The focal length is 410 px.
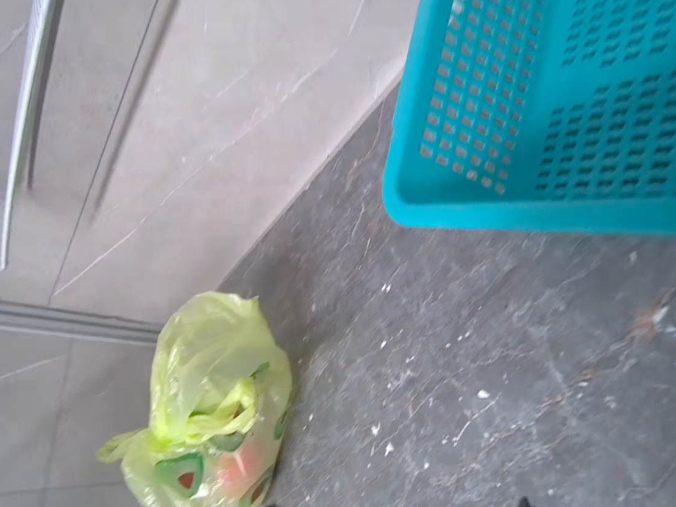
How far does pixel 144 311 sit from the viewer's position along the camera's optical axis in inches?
36.53

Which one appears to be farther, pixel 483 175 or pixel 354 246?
pixel 354 246

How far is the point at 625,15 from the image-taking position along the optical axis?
10.38 inches

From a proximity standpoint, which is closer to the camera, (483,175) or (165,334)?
(483,175)

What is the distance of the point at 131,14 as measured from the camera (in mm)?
449

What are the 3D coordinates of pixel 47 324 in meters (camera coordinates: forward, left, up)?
(0.882, 0.545, -0.133)

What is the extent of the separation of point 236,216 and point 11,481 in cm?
56.2

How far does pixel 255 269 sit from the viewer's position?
0.682 m

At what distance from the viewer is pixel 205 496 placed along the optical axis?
440 millimetres

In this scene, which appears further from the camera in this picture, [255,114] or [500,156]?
[255,114]

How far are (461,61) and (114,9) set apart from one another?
342mm

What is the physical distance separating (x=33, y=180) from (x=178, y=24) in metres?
0.316

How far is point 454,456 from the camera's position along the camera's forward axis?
0.295 metres

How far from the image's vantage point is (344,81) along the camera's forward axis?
50.5 cm

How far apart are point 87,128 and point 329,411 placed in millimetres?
424

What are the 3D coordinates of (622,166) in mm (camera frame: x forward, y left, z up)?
(240, -181, 53)

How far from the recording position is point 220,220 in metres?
0.700

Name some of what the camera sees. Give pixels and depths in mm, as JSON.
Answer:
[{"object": "orange-pink peach", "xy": [241, 462], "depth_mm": 444}]
